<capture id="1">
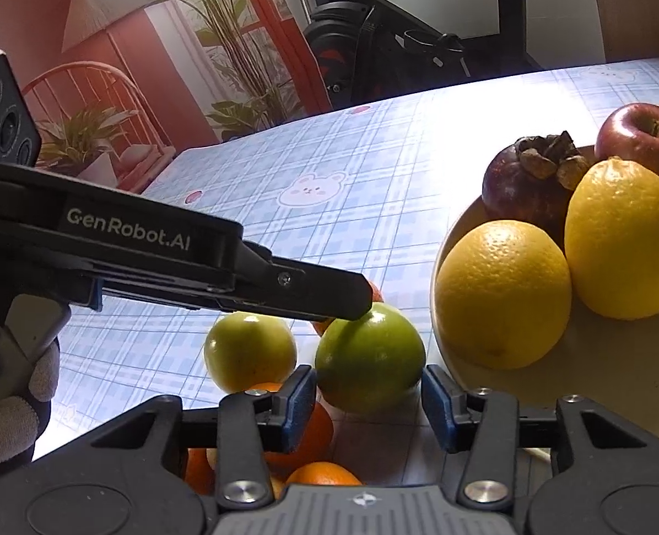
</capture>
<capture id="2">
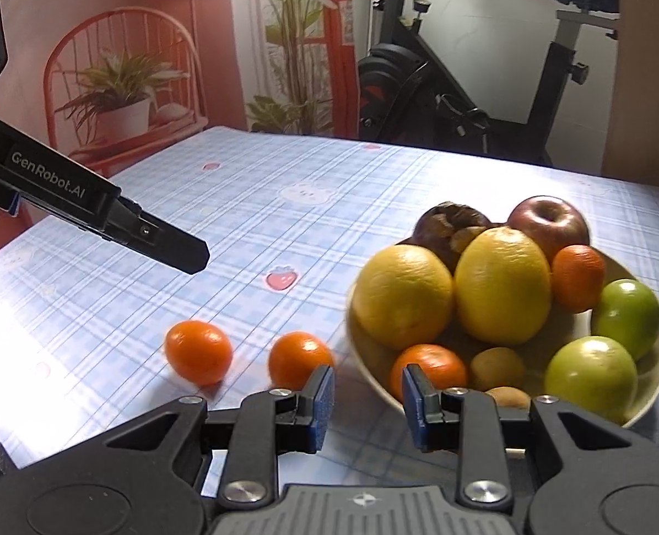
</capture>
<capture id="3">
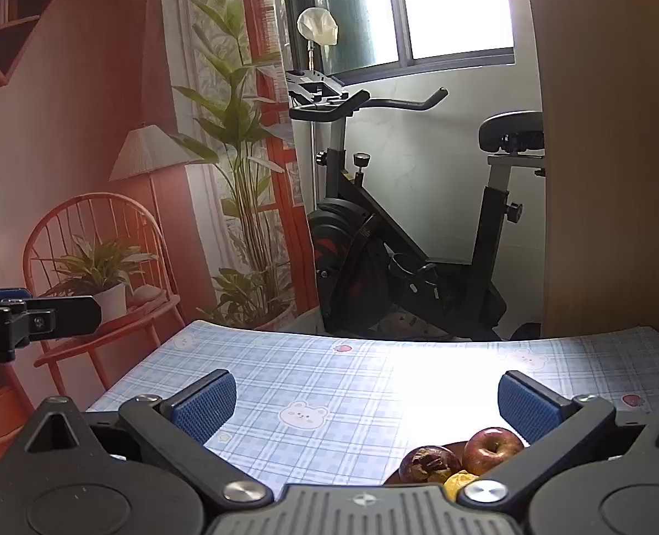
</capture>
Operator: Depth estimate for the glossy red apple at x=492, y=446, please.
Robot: around 317 millimeters
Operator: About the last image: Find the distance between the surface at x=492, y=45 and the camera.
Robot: around 1188 millimeters
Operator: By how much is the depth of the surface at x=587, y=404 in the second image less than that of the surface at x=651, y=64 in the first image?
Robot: 156 millimeters
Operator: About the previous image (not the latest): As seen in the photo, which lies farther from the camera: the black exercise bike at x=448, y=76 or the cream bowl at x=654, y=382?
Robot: the black exercise bike
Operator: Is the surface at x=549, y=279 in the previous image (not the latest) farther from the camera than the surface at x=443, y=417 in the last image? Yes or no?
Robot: no
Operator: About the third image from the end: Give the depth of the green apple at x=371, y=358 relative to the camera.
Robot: around 127 millimeters
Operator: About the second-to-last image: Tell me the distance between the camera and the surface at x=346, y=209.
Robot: around 382 millimeters
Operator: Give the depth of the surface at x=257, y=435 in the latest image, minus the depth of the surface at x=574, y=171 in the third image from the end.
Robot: 325 millimeters
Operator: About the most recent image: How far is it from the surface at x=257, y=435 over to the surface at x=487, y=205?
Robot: around 778 millimeters
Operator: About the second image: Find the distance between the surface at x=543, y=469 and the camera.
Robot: around 66 millimeters
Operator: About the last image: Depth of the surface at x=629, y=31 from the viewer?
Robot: around 400 millimeters
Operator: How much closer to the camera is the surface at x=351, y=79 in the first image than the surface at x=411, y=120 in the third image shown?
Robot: 202 millimeters
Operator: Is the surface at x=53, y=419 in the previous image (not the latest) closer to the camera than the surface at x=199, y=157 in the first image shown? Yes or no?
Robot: yes
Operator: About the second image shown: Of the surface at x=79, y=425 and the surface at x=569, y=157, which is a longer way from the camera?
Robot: the surface at x=569, y=157
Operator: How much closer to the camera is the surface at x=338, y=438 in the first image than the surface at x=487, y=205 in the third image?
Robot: 800 millimeters
